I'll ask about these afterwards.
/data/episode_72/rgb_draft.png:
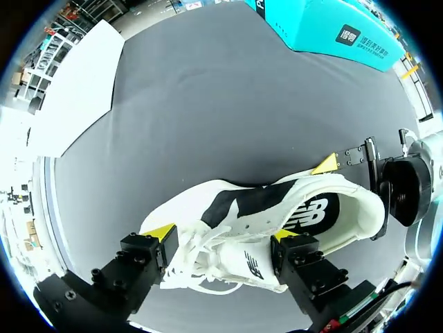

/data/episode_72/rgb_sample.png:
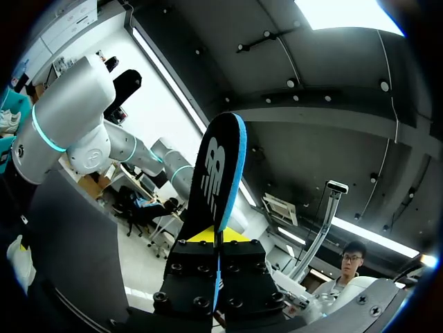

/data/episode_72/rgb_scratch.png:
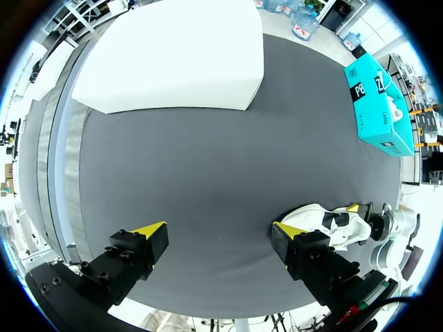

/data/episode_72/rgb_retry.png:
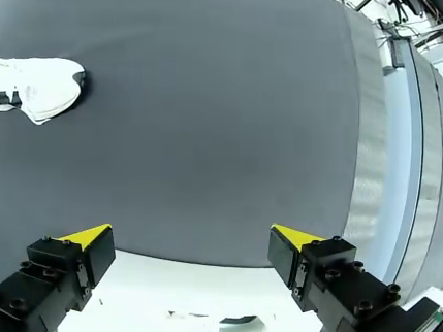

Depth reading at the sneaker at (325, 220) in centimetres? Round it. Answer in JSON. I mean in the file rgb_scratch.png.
{"estimate_cm": 26}
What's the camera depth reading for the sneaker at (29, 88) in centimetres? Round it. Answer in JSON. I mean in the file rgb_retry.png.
{"estimate_cm": 23}
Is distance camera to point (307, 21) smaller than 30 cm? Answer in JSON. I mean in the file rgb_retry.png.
{"estimate": false}
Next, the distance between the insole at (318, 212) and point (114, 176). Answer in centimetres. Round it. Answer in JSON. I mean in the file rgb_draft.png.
{"estimate_cm": 34}
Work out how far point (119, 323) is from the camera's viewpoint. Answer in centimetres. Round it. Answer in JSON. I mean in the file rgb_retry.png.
{"estimate_cm": 27}
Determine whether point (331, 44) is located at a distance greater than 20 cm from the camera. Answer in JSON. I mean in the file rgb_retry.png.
{"estimate": true}
